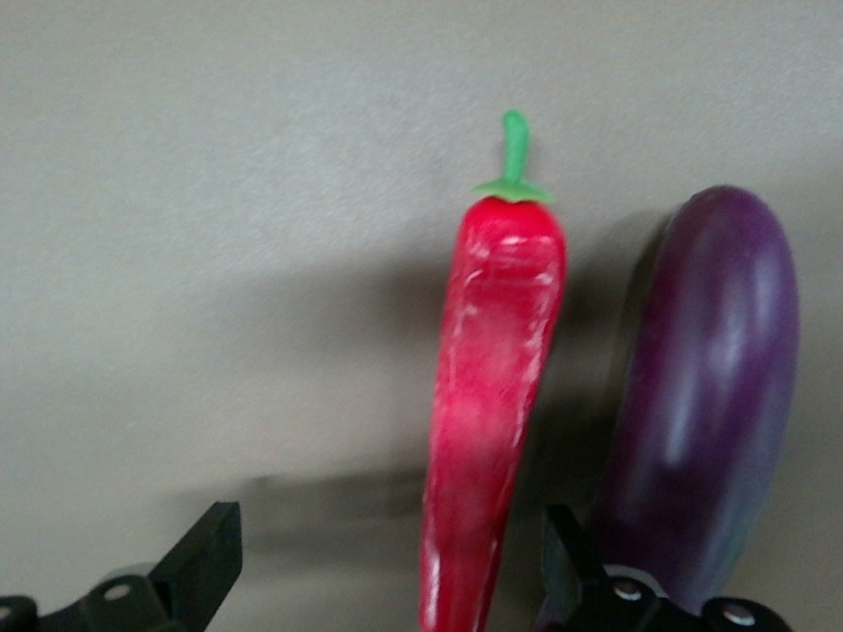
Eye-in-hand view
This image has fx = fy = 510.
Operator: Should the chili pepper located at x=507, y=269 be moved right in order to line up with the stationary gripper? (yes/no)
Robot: no
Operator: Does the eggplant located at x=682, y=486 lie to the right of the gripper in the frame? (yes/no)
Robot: yes
